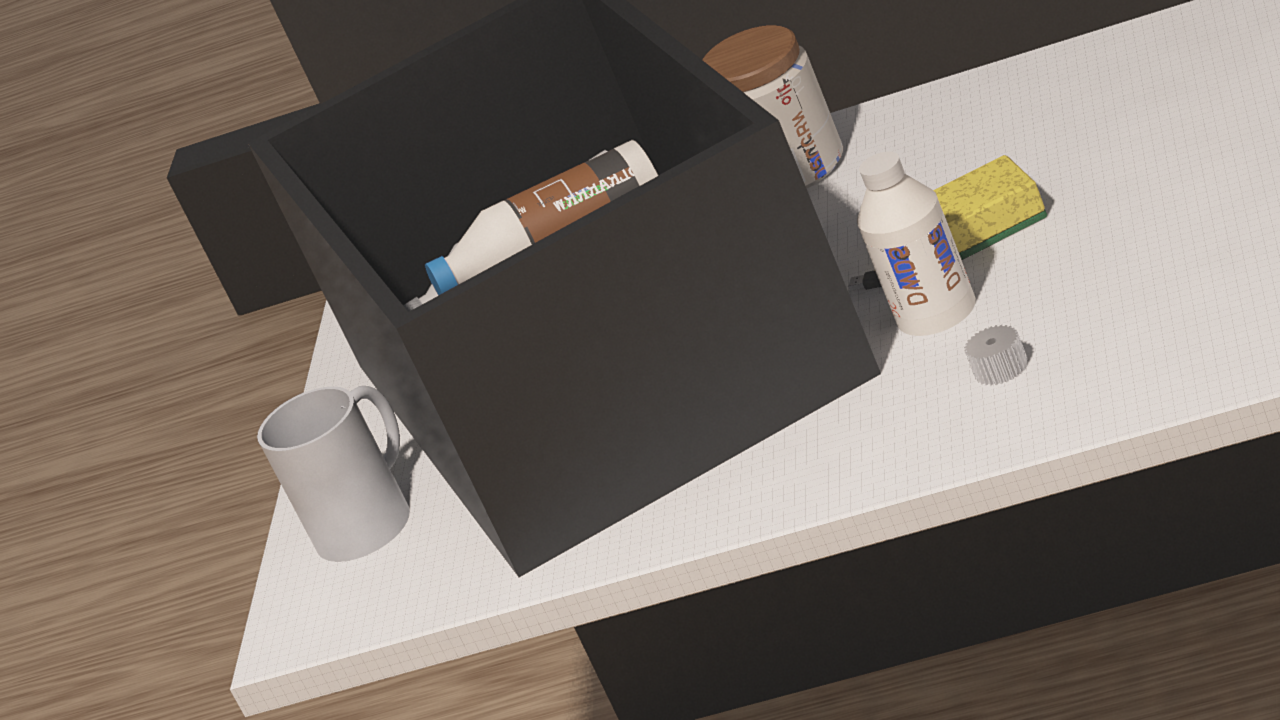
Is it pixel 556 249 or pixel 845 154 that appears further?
pixel 845 154

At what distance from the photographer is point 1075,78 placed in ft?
8.493

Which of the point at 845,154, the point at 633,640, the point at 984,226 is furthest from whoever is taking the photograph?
the point at 633,640

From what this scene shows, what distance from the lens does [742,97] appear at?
227.4 centimetres

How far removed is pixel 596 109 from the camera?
2606 millimetres

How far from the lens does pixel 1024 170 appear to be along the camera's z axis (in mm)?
2498

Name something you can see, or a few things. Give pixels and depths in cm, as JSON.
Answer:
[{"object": "sponge", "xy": [990, 205], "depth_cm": 240.9}, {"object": "gear", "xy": [996, 355], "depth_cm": 225.3}]

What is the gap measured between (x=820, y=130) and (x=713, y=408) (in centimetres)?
37.7

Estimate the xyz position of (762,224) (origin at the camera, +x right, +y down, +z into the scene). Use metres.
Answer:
(0.085, -0.094, 2.252)

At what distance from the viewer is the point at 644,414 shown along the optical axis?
7.465 ft

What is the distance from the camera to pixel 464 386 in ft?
7.269

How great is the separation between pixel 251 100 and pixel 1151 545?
7.353 feet

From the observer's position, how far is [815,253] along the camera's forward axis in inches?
89.61

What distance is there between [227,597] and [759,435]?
1.626 metres

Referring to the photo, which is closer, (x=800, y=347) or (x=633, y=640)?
(x=800, y=347)

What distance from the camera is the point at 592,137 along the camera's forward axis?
261.4cm

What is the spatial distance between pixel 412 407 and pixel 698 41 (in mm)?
630

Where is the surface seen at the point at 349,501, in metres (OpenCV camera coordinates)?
(-0.212, 0.103, 2.366)
